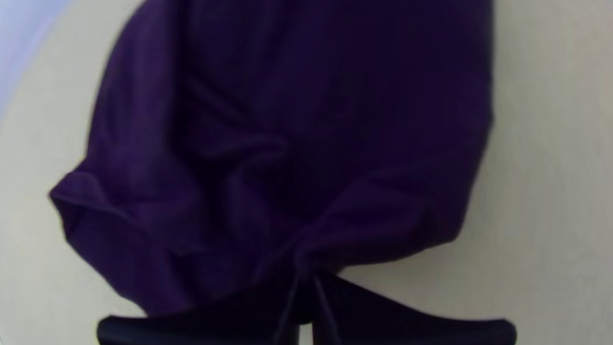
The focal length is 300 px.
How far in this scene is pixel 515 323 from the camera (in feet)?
0.42

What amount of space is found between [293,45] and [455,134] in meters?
0.10

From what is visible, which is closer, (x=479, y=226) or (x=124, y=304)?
(x=479, y=226)

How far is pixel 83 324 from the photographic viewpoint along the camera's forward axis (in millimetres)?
168

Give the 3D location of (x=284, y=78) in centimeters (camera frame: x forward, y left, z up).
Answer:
(16.1, 1.2, 5.3)

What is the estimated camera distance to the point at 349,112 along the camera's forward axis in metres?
0.16

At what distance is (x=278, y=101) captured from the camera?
0.526ft

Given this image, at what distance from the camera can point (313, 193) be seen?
0.15m

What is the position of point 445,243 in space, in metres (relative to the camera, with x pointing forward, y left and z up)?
(0.144, -0.075, -0.037)

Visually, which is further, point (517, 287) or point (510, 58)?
point (510, 58)

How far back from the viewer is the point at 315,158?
0.16m

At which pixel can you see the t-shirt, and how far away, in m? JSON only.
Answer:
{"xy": [325, 133], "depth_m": 0.157}

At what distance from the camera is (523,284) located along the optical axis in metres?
0.13

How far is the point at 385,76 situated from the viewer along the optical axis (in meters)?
0.16

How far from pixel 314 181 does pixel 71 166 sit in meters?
0.21

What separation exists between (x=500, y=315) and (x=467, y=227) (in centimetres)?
5.9

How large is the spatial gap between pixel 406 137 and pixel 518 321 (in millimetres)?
133
